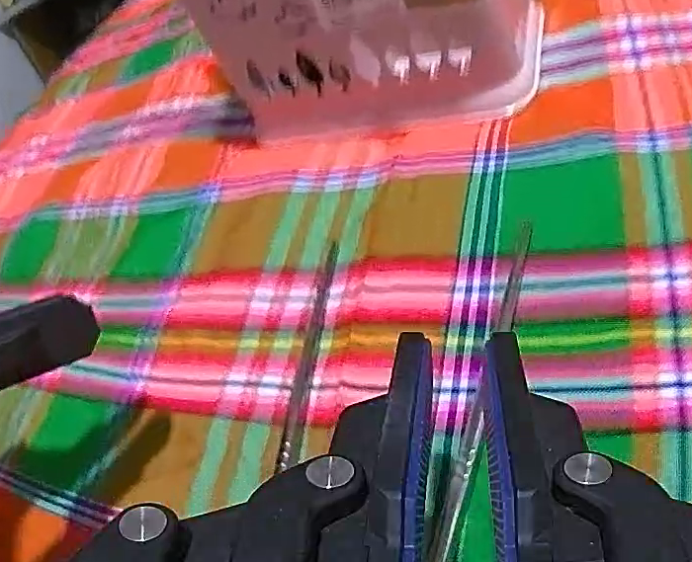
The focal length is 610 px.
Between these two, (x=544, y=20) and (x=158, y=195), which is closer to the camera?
(x=544, y=20)

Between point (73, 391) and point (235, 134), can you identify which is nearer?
point (73, 391)

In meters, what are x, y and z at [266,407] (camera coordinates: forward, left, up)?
(0.208, 0.028, -0.044)

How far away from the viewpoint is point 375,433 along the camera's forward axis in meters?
0.10

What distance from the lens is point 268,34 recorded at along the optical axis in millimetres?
253

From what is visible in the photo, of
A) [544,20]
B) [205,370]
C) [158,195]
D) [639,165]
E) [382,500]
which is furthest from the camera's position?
[158,195]

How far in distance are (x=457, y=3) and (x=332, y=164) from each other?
93 mm

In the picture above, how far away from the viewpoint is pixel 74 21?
1.45 m

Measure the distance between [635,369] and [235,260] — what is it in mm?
168

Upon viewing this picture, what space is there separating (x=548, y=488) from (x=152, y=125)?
35.2cm

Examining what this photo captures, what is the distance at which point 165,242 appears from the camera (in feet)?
0.95

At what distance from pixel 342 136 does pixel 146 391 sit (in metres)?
0.15

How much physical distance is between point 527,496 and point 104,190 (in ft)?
1.08

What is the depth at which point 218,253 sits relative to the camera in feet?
0.88

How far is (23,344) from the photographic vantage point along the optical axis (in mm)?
154

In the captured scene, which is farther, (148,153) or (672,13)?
(148,153)

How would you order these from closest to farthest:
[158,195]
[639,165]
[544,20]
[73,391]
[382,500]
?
[382,500] < [639,165] < [73,391] < [544,20] < [158,195]

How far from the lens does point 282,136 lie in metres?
0.30

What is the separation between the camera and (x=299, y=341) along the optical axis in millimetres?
219

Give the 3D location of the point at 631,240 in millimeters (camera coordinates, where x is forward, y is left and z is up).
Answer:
(183, -93, 12)

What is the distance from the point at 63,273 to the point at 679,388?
0.30 meters

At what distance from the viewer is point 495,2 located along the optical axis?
0.21 m

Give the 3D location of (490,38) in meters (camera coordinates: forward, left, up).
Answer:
(0.226, -0.057, 0.098)
